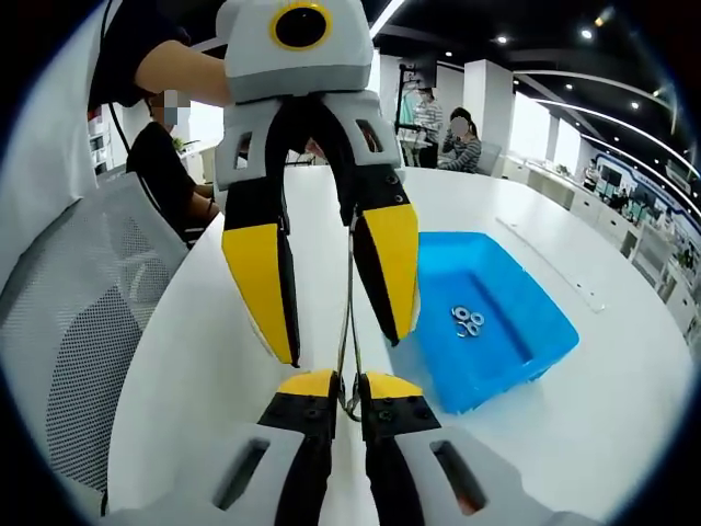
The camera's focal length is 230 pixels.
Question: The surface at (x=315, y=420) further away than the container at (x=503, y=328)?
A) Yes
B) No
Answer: B) No

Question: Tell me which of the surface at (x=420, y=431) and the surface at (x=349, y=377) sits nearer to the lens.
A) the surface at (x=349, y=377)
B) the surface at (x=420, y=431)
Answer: B) the surface at (x=420, y=431)

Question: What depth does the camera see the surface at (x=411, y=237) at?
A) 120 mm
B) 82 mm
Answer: B) 82 mm

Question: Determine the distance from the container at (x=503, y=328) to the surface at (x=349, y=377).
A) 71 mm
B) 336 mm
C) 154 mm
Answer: C) 154 mm

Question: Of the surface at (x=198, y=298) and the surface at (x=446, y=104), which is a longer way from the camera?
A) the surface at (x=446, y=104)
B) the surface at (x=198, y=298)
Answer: A) the surface at (x=446, y=104)

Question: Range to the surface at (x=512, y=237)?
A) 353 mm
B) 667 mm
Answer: A) 353 mm

